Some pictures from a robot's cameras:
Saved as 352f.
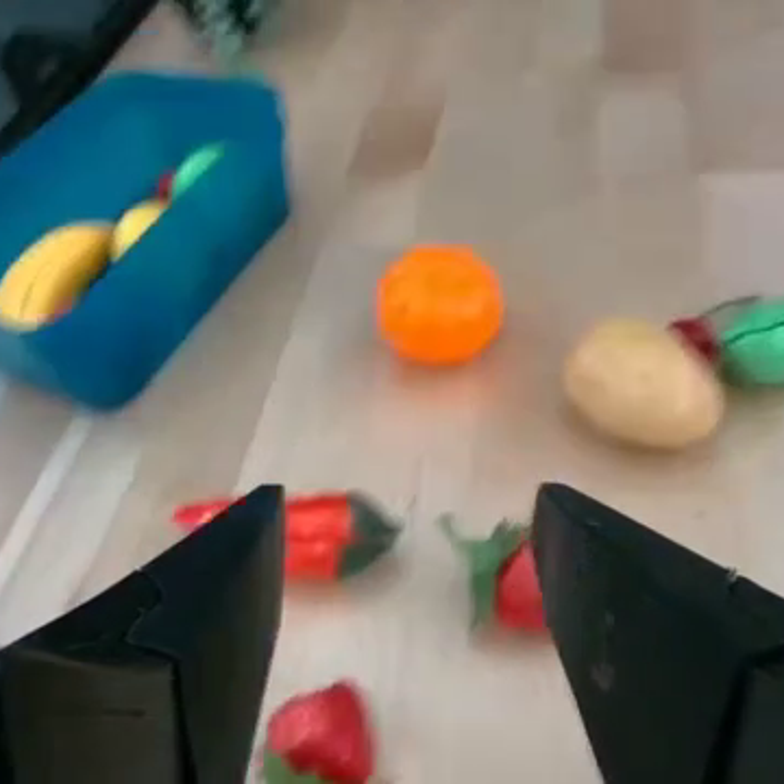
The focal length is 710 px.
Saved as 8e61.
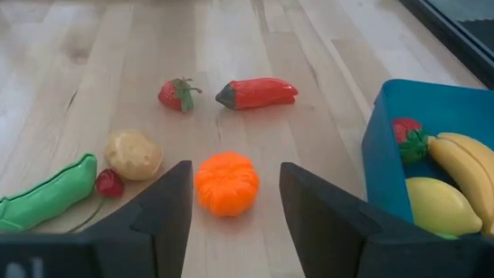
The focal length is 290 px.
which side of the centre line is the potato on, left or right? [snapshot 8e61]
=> left
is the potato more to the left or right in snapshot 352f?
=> right
